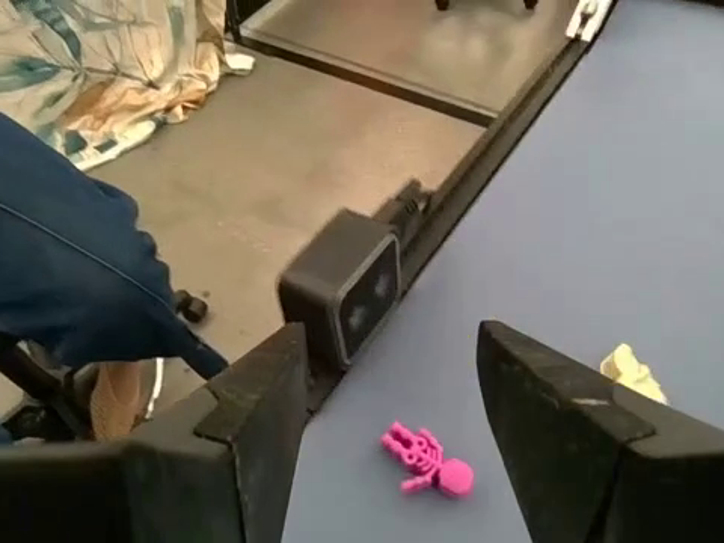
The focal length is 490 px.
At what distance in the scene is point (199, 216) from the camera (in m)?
1.455

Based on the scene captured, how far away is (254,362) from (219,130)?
5.834 feet

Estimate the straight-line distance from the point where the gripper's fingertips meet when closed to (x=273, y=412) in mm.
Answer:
41

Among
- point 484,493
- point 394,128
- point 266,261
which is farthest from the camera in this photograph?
point 394,128

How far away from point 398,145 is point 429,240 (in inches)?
56.03

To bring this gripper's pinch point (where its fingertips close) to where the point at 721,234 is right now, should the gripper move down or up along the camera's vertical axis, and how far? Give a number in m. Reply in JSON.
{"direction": "up", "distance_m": 0.038}

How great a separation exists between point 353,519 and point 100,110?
5.911ft

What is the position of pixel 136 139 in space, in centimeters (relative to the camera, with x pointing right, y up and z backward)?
(-77.0, 45.0, -163.4)

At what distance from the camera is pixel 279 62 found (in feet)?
6.543

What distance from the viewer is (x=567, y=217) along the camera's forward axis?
0.867 feet

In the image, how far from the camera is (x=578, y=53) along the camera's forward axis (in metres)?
0.368

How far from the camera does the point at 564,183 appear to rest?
0.282 m

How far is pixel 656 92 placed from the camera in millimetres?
336

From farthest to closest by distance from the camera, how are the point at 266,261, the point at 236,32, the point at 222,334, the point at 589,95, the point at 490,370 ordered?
1. the point at 236,32
2. the point at 266,261
3. the point at 222,334
4. the point at 589,95
5. the point at 490,370

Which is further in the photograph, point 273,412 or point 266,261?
point 266,261

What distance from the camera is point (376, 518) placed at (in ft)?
0.565

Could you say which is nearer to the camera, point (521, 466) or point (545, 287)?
point (521, 466)

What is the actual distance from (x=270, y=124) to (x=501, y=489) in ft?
5.608

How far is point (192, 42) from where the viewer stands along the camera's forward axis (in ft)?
5.664

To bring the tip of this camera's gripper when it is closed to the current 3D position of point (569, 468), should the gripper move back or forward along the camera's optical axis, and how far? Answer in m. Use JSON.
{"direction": "back", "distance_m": 0.038}

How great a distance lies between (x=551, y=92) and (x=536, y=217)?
0.420 feet

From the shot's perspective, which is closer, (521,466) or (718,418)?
(521,466)

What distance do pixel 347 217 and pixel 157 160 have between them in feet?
5.341

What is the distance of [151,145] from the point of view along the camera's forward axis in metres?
1.678

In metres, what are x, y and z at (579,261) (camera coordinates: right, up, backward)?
(0.108, 0.005, -0.245)

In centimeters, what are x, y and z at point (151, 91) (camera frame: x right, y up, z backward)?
(-73.7, 63.0, -167.8)

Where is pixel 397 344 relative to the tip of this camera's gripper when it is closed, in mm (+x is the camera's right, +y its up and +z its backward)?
(8, -13, -108)
